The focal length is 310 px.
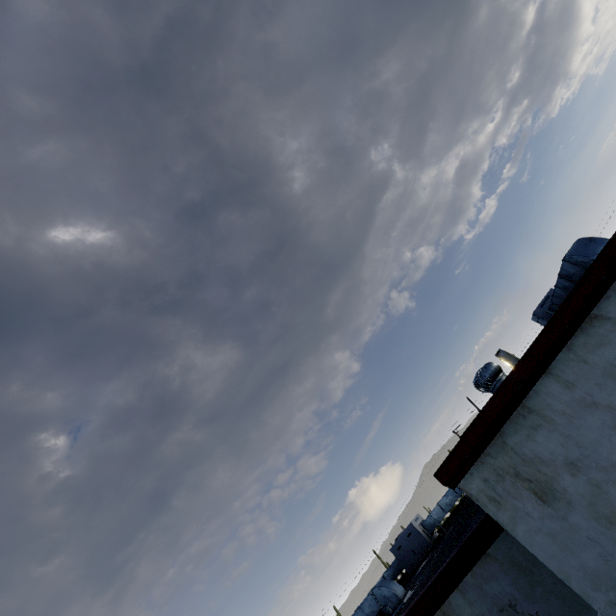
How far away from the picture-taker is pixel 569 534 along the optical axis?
3.14 metres

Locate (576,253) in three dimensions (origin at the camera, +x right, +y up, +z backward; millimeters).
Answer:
(4865, 987, -5590)

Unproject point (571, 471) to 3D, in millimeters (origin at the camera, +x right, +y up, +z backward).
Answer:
(2753, -1706, -3221)

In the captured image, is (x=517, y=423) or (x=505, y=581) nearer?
(x=517, y=423)

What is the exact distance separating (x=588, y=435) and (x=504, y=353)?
657 inches

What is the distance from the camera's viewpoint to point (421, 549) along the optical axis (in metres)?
10.9

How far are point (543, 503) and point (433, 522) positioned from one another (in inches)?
386

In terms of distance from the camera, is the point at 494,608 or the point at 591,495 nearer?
the point at 591,495

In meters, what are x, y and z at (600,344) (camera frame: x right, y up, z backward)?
(3.12, -0.39, -3.29)

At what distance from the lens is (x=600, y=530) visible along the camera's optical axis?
9.91 feet

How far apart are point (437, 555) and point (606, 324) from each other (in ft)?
27.8

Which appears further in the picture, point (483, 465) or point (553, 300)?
point (553, 300)

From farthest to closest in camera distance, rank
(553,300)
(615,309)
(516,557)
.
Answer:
(553,300), (516,557), (615,309)

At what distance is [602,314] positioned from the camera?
3.33 metres

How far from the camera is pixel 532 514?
3.32m

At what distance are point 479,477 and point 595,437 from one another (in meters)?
1.24

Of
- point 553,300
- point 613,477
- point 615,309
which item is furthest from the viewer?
point 553,300

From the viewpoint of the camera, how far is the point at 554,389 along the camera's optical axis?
343 cm

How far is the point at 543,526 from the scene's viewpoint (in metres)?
3.26

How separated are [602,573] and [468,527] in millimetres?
4763

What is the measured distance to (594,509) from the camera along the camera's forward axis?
3.07 metres

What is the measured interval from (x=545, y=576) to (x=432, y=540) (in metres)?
8.10

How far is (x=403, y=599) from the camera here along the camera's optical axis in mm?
7902
